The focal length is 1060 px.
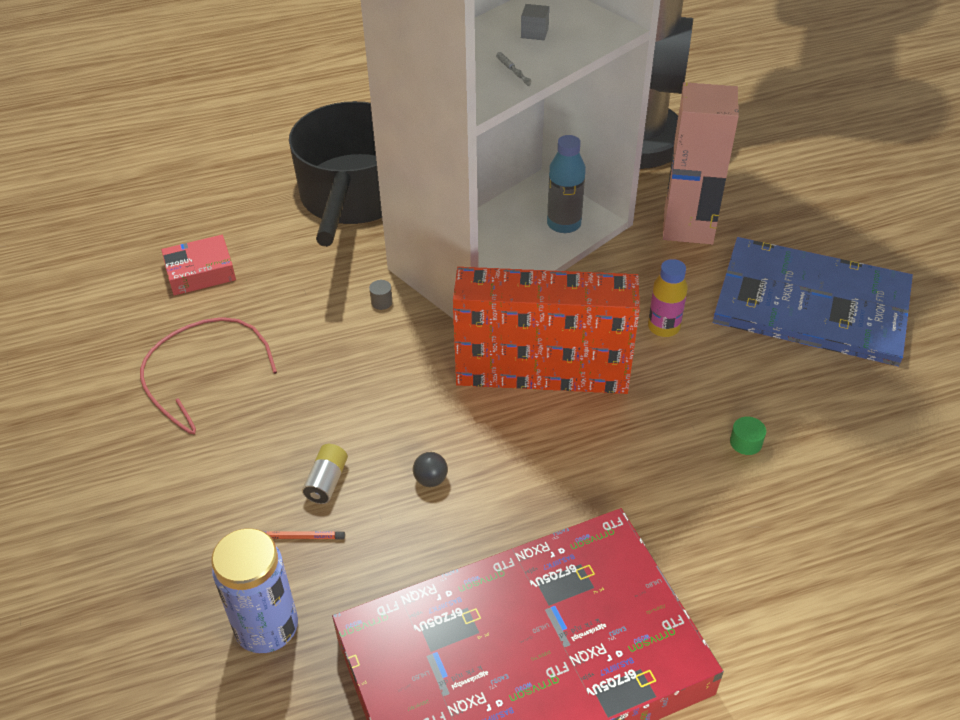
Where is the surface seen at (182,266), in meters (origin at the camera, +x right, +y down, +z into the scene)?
(-0.398, -0.125, 1.412)

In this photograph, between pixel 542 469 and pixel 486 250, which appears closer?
pixel 542 469

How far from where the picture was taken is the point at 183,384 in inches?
51.42

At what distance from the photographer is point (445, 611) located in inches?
40.61

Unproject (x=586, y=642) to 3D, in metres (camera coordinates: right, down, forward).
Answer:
(0.102, 0.270, 1.007)

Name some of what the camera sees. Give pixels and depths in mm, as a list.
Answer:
- pencil (307, 535): 1144 mm
- cylinder (381, 294): 1373 mm

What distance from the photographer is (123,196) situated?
5.124 ft

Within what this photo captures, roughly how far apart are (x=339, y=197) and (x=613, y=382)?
1.429ft

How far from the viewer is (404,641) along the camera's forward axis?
1010 millimetres

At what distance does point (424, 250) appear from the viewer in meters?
1.342

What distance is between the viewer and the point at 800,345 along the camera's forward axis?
134.0 centimetres

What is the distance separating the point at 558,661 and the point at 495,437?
0.320 m

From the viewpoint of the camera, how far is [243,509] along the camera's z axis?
46.36 inches

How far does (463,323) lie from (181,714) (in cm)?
51.0

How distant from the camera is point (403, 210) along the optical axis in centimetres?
132.9

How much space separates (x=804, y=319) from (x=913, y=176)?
393mm

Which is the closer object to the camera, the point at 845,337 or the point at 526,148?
the point at 845,337
